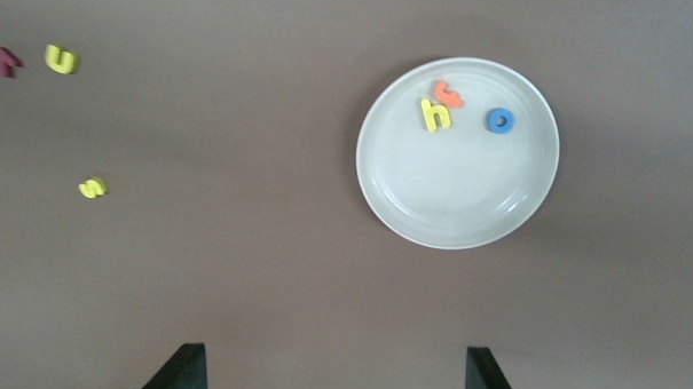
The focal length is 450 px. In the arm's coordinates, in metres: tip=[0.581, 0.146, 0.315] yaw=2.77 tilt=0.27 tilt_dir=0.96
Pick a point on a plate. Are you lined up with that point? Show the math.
Plate: at (458, 193)
Where the gripper would land: (374, 144)
Gap right in the image ~ 0.089 m
Gap up in the image ~ -0.058 m
Image right, in the arm's axes = (cos(yaw), sin(yaw)) = (cos(2.77), sin(2.77)) = (-0.932, 0.363)
Image up, in the arm's axes = (-sin(yaw), cos(yaw)) = (-0.363, -0.932)
Move = gap right * image right + gap up * image up = 0.089 * (-0.932, 0.363) + (-0.058) * (-0.363, -0.932) = (-0.062, 0.086) m
Target = tip + move = (0.581, 0.146) + (-0.062, 0.086) = (0.519, 0.232) m
Distance to move = sqrt((-0.062)**2 + 0.086**2) = 0.106 m
Lined up (within 0.02 m)? 0.106 >= 0.02, so no
